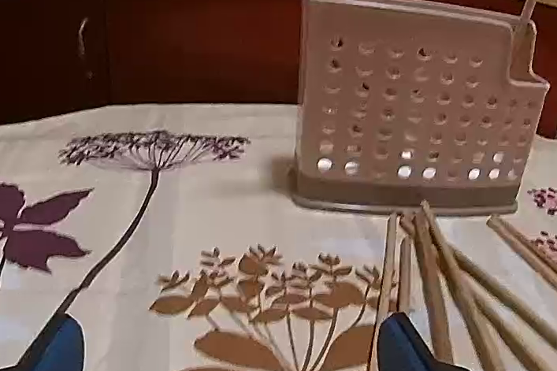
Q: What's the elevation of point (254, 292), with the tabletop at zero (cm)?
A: Its height is 0.0 centimetres.
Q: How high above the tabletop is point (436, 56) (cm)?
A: Its height is 11.7 centimetres.
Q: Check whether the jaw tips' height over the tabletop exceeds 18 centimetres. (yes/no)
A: no
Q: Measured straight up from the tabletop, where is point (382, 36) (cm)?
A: It's 12.6 centimetres up.
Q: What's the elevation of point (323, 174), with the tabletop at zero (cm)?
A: It's 2.6 centimetres up.
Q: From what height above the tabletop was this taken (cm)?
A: The camera is at 17.5 centimetres.
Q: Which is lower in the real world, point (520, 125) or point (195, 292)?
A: Point (195, 292) is lower.
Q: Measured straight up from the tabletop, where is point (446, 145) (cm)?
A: It's 5.6 centimetres up.
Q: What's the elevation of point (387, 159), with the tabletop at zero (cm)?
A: It's 4.2 centimetres up.
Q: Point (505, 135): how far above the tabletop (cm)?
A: It's 6.5 centimetres up.
